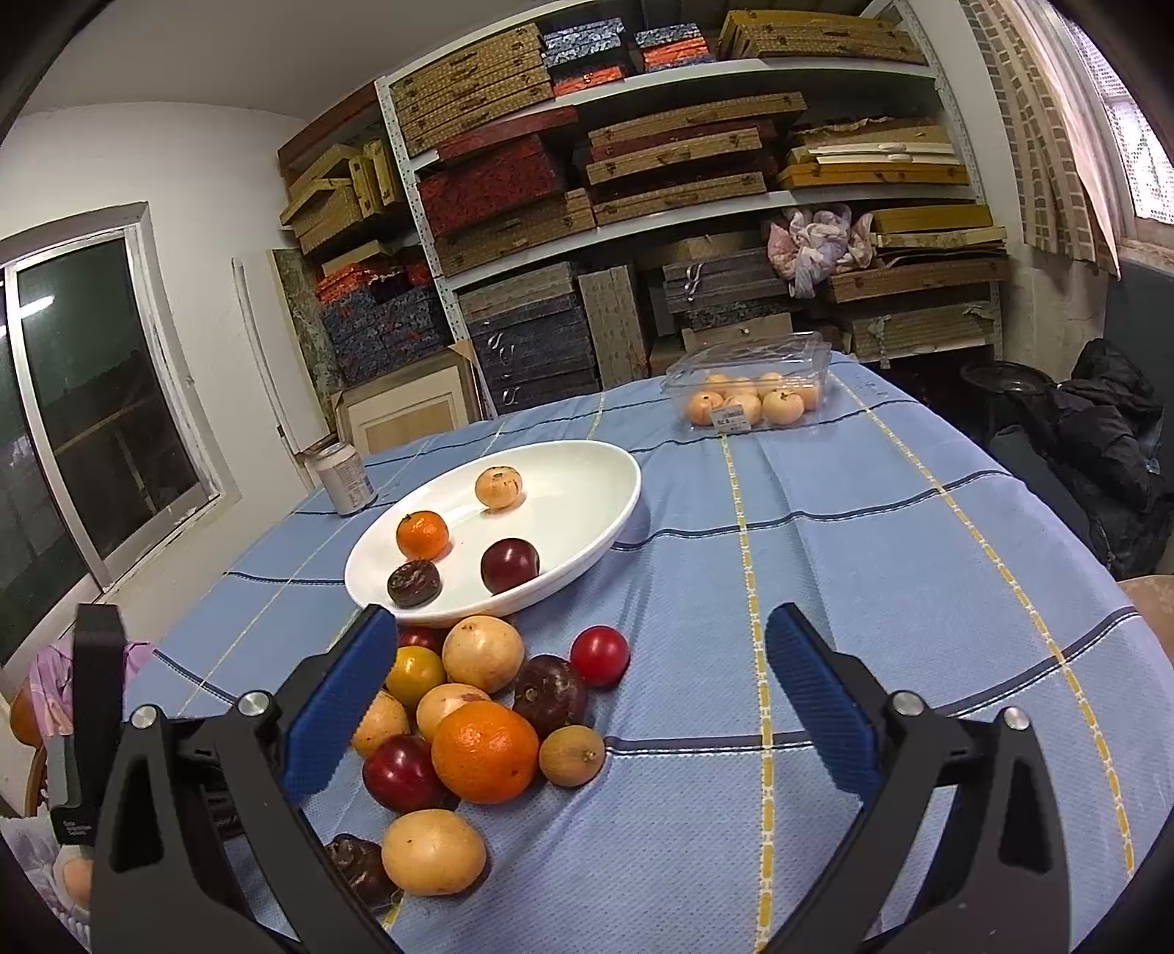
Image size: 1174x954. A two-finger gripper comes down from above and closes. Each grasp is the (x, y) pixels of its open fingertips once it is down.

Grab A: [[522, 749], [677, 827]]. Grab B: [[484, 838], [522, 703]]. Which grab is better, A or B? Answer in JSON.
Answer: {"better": "B", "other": "finger_hits_object"}

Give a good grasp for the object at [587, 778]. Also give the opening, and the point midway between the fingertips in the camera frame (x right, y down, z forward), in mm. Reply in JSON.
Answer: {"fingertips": [[480, 828], [560, 715]], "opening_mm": 67, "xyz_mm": [-25, 124, 166]}

